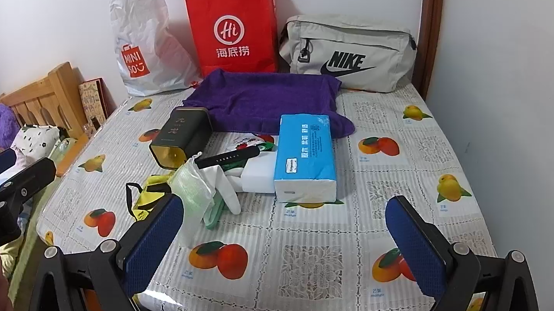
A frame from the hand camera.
Direction in the image for moving the blue tissue pack at (x=304, y=176) to the red paper bag at (x=233, y=24)? Answer up or down.

Up.

Which way, closer to the camera or farther from it, must the blue tissue pack at (x=304, y=176) be carried to arrive at the grey Nike bag at (x=367, y=54)?

Farther.

Which side of the red paper bag at (x=233, y=24) is the grey Nike bag at (x=367, y=54) on in the image, left or right?

Right.

Assuming the grey Nike bag at (x=367, y=54) stays put, should the purple towel at (x=240, y=101) be carried down or up in the picture to reach it?

Up.

